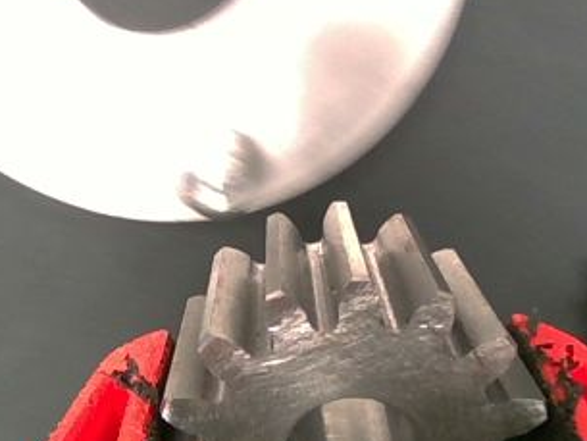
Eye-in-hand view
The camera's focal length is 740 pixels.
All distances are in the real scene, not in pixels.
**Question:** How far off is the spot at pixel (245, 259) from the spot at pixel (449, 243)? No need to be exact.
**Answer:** About 10 cm.

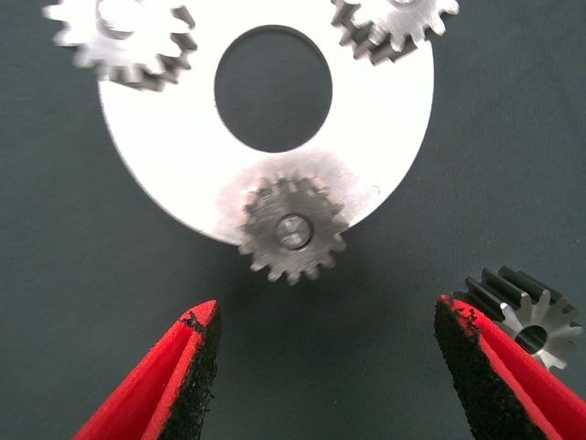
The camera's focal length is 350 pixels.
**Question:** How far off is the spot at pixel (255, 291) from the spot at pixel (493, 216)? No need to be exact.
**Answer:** About 13 cm.

